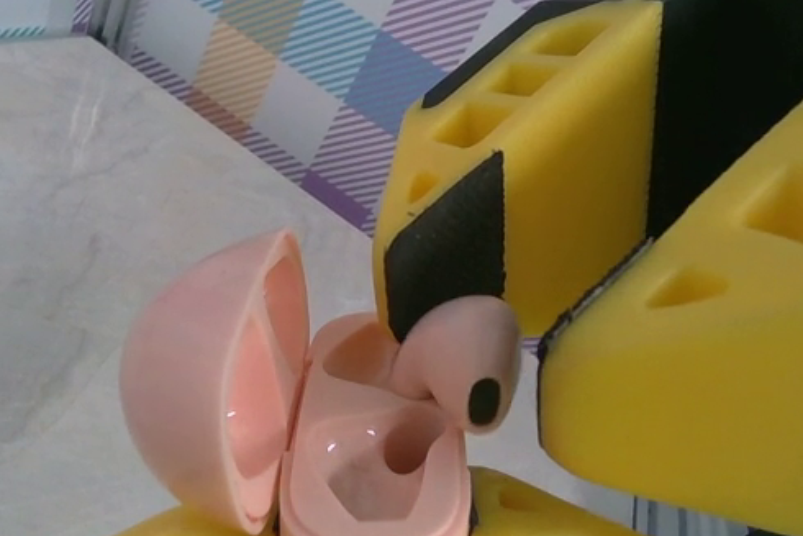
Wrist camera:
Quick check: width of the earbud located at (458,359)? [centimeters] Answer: 1.4
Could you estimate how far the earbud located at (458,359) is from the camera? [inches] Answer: 3.0
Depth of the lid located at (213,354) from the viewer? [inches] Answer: 2.4
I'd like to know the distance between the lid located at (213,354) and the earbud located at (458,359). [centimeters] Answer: 2.9
